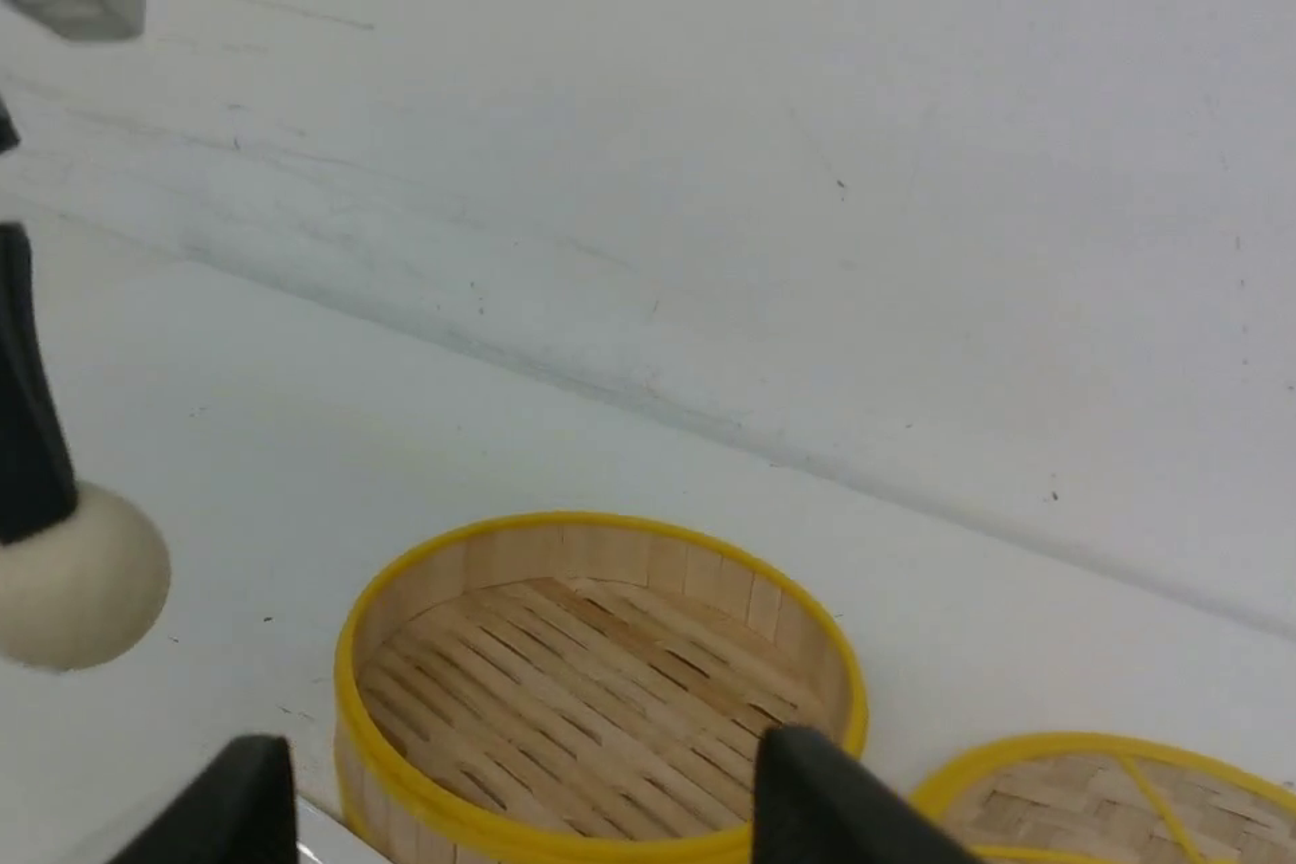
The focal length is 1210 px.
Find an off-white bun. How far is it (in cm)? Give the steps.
Position in the image: (62, 595)
Opposite edges: (45, 530), (94, 665)
Span in the image = sqrt((94 - 45)^2 + (665 - 530)^2) = 144 px
Physical span: about 4.0 cm
Depth = focal length * physical span / span in the image = 1210 * 4.0 / 144 = 33.6 cm
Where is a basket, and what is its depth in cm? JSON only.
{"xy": [581, 648], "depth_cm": 59.8}
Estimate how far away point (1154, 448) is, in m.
0.68
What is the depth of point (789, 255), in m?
0.77
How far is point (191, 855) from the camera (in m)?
0.09
